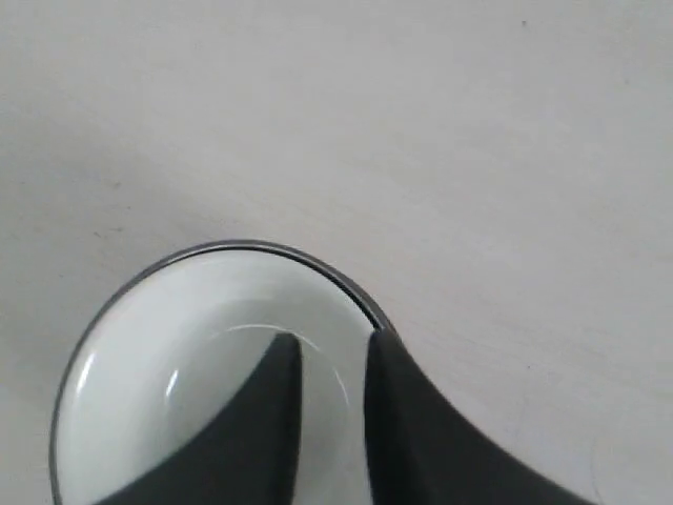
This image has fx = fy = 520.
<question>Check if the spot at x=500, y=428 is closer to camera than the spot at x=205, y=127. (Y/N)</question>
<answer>Y</answer>
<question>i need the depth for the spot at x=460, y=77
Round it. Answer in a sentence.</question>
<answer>Measured from the camera, the spot at x=460, y=77 is 11 in away.</answer>
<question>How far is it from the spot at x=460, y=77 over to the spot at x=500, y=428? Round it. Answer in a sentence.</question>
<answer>As the crow flies, the spot at x=460, y=77 to the spot at x=500, y=428 is 7 in.</answer>
